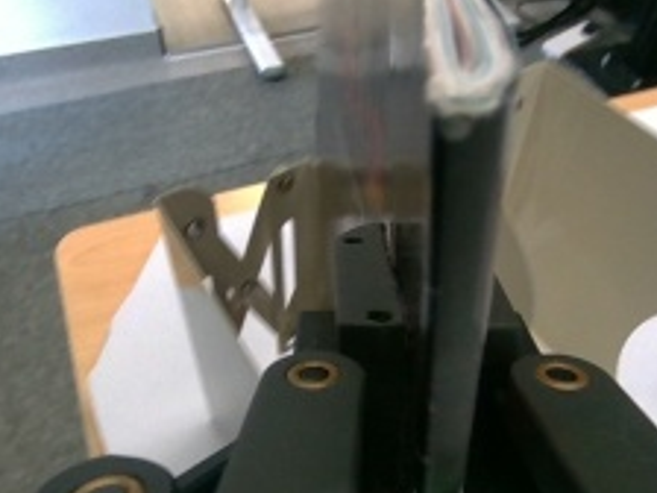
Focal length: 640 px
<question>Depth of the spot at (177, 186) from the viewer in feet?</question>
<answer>4.9ft</answer>
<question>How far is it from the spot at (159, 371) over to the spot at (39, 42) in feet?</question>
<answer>5.2ft</answer>
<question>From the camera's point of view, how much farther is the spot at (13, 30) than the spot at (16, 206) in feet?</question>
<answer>0.8ft</answer>
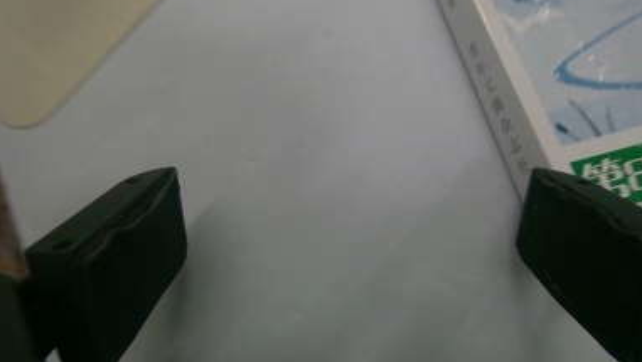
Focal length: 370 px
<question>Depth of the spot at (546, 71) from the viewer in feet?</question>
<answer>0.4ft</answer>
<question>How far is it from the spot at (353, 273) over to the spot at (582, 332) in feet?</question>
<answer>0.2ft</answer>
